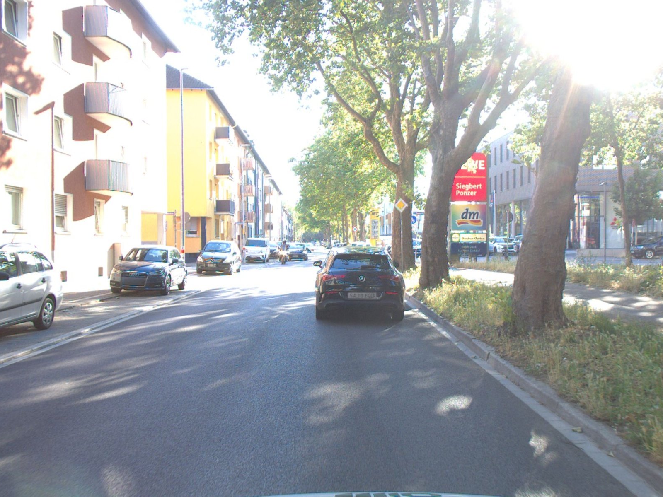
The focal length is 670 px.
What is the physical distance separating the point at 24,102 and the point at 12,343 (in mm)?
12052

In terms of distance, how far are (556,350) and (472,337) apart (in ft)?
8.59

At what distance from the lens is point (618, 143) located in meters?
31.7

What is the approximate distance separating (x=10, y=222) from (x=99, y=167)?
18.8ft

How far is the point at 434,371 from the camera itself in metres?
8.06

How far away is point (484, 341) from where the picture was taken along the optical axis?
31.4ft

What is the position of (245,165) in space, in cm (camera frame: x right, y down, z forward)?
(-933, -859, 7313)

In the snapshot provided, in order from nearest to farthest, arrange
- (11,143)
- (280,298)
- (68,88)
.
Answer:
(280,298)
(11,143)
(68,88)

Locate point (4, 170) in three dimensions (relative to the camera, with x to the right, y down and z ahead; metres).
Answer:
(-9.20, -2.09, 19.14)

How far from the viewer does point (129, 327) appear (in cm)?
1282

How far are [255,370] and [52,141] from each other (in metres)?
17.3

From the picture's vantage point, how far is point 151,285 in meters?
20.1

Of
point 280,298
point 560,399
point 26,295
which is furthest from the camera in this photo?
point 280,298

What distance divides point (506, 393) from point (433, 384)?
0.78 metres

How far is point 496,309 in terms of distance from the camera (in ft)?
36.4

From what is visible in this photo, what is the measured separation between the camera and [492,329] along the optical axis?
9.86m

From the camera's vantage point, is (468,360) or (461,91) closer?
(468,360)

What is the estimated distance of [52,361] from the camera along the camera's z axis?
915 cm

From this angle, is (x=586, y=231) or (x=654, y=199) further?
(x=586, y=231)

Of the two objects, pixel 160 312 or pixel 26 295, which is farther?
pixel 160 312

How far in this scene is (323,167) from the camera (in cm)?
6675

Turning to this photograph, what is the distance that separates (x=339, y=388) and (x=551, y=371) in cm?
234

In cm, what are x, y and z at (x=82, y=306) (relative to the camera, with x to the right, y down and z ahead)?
(-620, 139, 1688)
